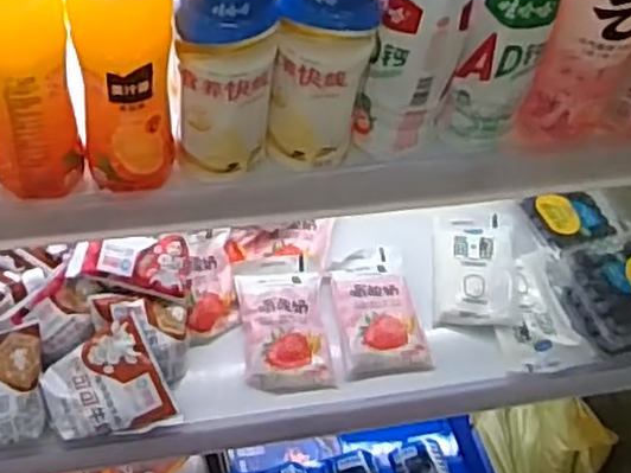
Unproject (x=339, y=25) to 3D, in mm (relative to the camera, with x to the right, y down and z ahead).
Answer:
(14, -132, 525)

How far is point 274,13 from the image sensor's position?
508 millimetres

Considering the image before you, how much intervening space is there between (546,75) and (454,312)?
32.3 cm

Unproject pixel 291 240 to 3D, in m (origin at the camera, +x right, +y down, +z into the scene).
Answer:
(-0.027, 0.004, 0.897)

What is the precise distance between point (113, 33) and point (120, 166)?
105 millimetres

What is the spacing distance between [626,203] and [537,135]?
0.418m

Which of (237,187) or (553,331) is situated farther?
(553,331)

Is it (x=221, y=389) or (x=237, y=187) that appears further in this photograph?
(x=221, y=389)

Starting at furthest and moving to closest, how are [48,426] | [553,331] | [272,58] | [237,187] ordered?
[553,331], [48,426], [237,187], [272,58]

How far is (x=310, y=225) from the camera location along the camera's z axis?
2.986ft

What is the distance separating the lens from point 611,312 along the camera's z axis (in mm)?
845

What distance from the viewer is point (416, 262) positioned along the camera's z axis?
2.980 ft

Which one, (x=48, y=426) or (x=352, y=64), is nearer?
(x=352, y=64)

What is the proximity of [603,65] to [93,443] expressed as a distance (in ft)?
1.745

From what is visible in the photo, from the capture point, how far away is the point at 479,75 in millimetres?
595

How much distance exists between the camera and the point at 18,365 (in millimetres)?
730

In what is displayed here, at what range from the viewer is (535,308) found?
872mm

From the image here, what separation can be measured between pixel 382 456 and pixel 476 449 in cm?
10.4

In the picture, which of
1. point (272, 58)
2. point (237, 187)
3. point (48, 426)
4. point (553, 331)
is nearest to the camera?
point (272, 58)

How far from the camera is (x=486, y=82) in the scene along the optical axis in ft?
1.962

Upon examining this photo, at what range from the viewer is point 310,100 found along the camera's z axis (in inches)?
21.89

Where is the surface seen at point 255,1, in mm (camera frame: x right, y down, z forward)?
(-36, -138, 492)

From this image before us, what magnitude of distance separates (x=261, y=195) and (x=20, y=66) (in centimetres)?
25.1
